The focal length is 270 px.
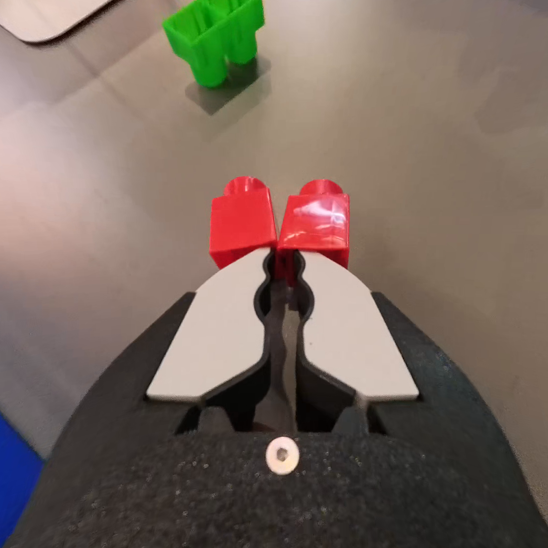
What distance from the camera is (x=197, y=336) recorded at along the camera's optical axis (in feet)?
0.260

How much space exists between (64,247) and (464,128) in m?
0.278

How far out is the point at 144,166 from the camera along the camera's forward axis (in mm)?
194

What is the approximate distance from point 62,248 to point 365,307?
0.193 metres

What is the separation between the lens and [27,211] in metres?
0.192

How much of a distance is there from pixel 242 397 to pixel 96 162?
0.684ft

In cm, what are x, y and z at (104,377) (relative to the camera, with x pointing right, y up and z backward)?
(-4.2, -2.5, -6.9)

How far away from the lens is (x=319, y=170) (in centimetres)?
17.9

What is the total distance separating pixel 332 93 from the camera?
0.196 metres

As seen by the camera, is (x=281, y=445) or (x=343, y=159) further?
(x=343, y=159)

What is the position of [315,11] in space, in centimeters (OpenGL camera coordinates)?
(3.6, 22.5, -22.4)

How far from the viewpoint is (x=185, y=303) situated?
0.092 meters

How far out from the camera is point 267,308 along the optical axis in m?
0.107

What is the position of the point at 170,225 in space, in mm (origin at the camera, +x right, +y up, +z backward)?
(-67, 32, -178)

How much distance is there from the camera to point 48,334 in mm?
165

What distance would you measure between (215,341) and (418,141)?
187 mm

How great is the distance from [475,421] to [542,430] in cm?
11.6

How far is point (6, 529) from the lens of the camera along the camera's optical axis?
4.15 inches

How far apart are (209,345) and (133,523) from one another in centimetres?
3.8
